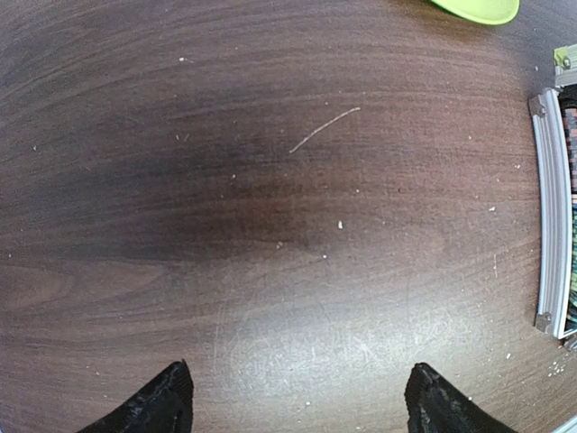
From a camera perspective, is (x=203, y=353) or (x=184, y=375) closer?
(x=184, y=375)

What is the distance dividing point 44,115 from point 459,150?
31.1cm

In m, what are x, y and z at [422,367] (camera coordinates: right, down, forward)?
(0.041, 0.046, 0.085)

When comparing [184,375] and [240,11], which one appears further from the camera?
[240,11]

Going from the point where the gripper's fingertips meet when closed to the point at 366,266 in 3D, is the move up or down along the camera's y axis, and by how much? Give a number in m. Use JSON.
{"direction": "up", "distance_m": 0.027}

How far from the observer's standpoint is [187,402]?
0.287 ft

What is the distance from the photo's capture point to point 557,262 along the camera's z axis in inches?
7.07

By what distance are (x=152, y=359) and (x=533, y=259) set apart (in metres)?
0.307

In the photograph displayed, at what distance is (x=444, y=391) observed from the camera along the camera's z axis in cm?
7.0

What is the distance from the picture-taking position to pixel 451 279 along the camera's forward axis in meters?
0.195

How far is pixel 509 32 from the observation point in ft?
0.648

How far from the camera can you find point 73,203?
17.0 centimetres

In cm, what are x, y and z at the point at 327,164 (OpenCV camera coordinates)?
(2.0, -3.7, 18.5)

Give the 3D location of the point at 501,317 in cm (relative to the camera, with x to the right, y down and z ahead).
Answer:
(16.8, 7.5, 20.1)

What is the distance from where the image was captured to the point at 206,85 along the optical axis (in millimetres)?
177

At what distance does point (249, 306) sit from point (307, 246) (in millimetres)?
52

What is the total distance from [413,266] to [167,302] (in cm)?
16.3

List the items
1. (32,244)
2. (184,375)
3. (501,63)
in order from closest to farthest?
(184,375)
(32,244)
(501,63)

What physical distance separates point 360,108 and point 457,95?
0.083 m

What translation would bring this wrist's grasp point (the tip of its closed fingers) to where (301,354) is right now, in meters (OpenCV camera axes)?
(0.002, 0.031, 0.093)

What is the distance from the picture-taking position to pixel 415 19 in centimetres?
18.8

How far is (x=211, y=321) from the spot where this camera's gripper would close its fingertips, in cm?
10.4

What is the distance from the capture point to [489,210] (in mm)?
197

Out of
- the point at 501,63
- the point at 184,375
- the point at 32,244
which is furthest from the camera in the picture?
the point at 501,63

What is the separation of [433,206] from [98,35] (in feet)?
0.913

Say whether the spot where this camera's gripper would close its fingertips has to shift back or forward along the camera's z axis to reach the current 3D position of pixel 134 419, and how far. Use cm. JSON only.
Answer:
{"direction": "back", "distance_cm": 3.6}

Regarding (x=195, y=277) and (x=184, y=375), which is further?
(x=195, y=277)
